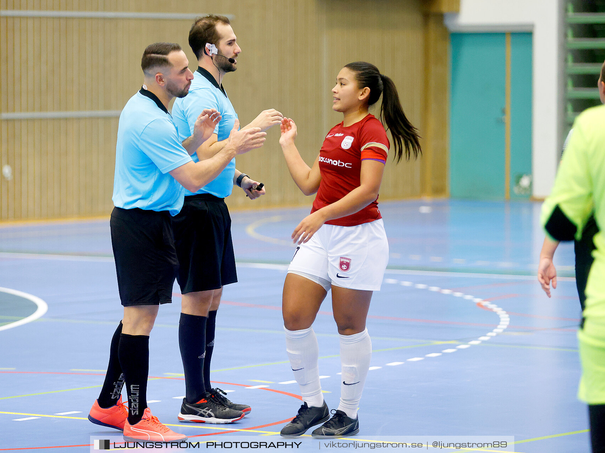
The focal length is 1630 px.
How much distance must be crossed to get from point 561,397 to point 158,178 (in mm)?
2749

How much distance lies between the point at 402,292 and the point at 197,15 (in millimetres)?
16784

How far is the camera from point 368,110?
8.11 metres

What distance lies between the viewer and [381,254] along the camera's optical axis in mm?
7889

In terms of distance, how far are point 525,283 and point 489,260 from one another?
303cm

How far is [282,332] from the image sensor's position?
12427 mm

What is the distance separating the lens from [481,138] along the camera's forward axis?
3658 cm

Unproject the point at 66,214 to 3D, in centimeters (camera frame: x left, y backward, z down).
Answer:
(426, -2944, -22)

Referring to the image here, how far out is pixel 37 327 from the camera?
12.9 meters

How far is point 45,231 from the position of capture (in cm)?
2632

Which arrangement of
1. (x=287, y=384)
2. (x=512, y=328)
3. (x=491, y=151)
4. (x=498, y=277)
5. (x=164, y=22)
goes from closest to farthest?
(x=287, y=384) → (x=512, y=328) → (x=498, y=277) → (x=164, y=22) → (x=491, y=151)

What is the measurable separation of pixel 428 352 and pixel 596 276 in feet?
22.2

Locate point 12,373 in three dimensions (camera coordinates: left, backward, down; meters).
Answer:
(1.79, -10.07, 0.91)

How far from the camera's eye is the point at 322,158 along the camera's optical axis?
26.3ft

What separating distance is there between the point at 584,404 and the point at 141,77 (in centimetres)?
2213

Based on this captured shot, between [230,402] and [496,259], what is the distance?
1166cm

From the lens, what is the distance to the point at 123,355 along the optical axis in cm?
755

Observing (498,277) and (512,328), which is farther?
(498,277)

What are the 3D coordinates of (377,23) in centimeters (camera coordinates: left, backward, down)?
(-163, -3551, -443)

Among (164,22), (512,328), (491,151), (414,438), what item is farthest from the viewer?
(491,151)

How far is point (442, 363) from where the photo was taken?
1045cm

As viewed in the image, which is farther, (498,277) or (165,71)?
(498,277)

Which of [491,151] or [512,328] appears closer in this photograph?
[512,328]
